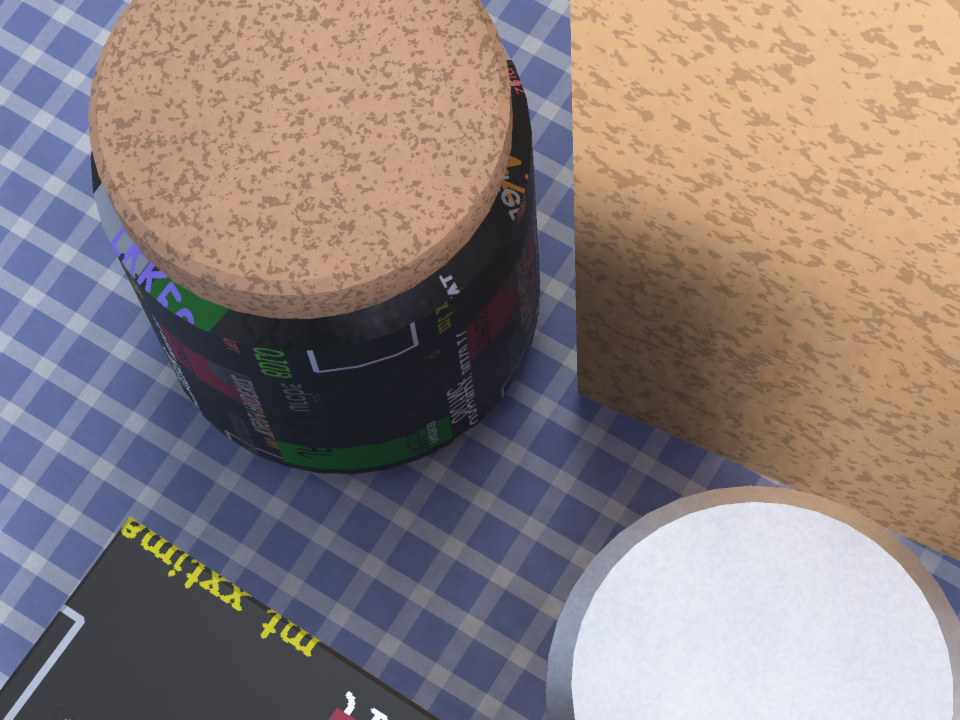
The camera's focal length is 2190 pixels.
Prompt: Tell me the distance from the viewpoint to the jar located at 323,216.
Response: approximately 39.3 cm

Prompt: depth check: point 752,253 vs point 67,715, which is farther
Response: point 752,253

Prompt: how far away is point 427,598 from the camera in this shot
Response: approximately 46.8 cm

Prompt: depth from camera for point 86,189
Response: approximately 50.7 cm

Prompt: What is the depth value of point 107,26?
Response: approximately 52.3 cm

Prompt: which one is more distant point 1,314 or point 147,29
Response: point 1,314

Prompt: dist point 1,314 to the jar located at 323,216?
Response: approximately 13.2 cm

